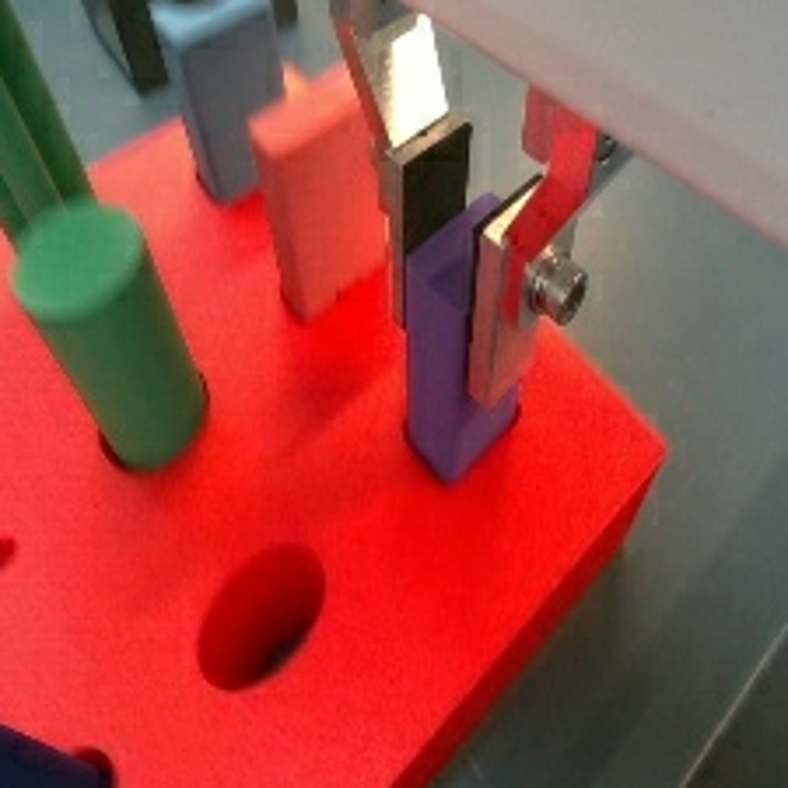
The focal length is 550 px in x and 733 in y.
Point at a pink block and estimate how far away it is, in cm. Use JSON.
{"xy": [309, 204], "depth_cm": 18.4}
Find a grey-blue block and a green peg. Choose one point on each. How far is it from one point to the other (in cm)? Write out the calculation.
Grey-blue block: at (225, 82), depth ~ 21.0 cm
Green peg: at (110, 327), depth ~ 14.4 cm
Gap across the image ~ 8.2 cm
Depth gap = 21.0 - 14.4 = 6.6 cm
Distance = sqrt(gap across the image**2 + depth gap**2) = sqrt(8.2**2 + 6.6**2) = 10.5 cm
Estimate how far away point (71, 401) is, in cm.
18.7
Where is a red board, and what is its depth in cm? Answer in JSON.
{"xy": [516, 607], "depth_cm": 15.7}
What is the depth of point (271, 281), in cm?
21.2
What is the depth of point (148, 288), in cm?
15.0
